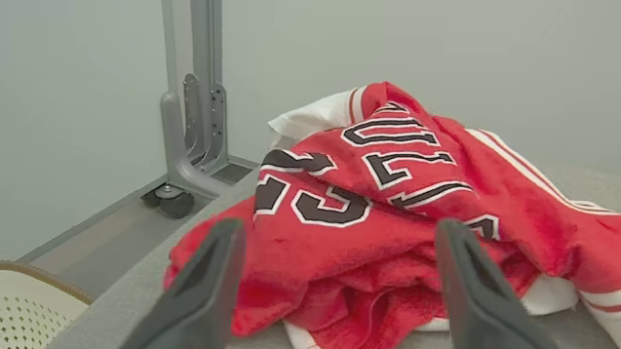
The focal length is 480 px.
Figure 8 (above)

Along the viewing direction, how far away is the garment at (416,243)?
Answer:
0.247 m
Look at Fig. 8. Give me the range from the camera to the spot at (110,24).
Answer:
0.688 m
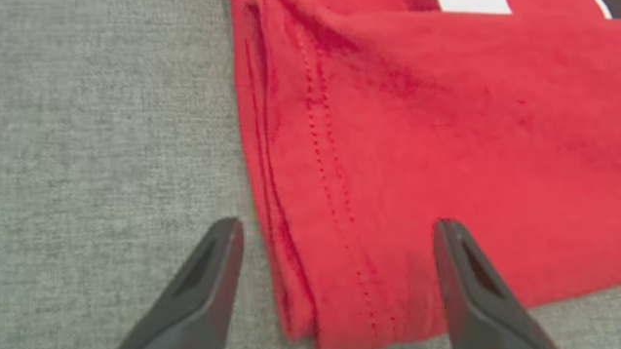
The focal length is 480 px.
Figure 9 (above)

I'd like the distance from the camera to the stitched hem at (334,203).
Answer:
0.118 m
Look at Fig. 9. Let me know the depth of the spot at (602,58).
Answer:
0.146 m
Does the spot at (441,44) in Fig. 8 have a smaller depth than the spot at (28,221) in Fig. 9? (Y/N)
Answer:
N
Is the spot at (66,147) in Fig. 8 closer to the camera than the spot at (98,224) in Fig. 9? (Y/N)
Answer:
N
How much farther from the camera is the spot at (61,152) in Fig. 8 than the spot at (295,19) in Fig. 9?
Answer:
0.536 m
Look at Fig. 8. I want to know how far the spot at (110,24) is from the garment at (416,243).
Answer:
0.606 m
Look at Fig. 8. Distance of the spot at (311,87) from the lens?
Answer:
0.824 m
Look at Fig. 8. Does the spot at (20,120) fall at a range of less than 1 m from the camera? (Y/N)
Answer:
Y
